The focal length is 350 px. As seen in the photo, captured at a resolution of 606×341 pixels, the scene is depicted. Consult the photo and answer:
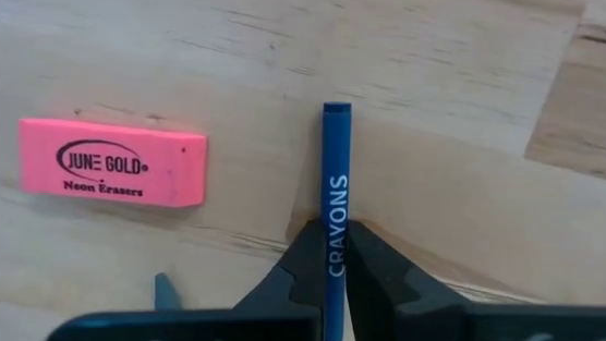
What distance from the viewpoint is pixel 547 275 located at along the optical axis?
11.0cm

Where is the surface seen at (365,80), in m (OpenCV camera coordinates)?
(0.017, -0.025, 0.097)

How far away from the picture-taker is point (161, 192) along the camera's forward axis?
0.099 m

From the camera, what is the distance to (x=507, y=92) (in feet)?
0.321

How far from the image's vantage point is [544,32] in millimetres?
95

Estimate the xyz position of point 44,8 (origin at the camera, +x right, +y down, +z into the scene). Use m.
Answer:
(-0.067, -0.042, 0.092)

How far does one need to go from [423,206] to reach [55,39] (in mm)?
111

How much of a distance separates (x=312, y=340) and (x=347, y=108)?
6.8 cm

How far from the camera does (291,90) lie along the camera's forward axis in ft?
0.318

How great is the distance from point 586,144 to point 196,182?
11.3 centimetres

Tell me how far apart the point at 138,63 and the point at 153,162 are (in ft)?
0.088

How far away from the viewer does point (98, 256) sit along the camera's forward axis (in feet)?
0.349

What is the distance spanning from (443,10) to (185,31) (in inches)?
2.68

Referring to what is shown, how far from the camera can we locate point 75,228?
0.104 meters

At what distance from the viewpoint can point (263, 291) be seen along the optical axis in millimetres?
64

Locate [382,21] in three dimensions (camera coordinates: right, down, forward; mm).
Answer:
(21, -39, 94)

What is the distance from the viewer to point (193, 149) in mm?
97

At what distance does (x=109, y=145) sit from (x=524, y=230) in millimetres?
123
